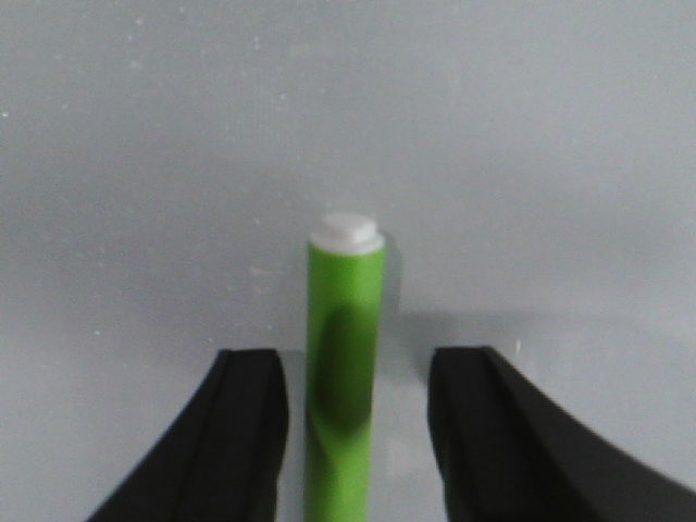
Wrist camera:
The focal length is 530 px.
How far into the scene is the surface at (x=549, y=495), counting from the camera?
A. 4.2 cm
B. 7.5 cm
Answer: B
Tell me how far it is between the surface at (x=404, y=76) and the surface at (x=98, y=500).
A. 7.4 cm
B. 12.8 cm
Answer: B
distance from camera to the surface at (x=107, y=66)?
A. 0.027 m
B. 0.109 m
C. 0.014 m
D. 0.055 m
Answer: B
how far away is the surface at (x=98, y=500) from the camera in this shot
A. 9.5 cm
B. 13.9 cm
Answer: B
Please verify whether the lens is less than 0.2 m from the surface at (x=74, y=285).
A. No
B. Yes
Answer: B
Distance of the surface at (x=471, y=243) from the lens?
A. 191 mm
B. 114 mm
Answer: B
